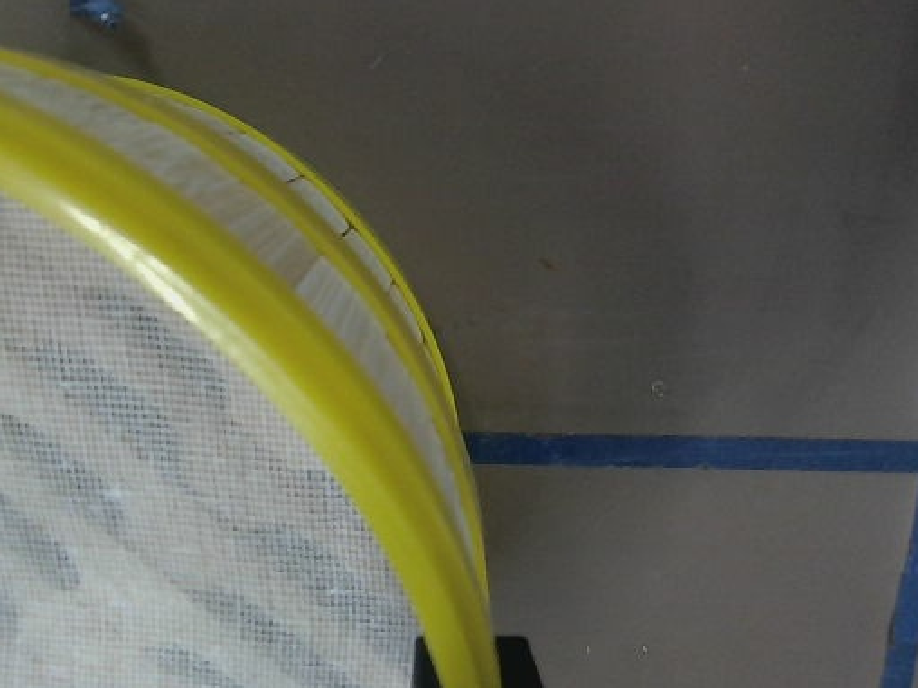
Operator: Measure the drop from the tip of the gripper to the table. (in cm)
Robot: 9.7
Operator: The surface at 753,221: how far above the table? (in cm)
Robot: 0.0
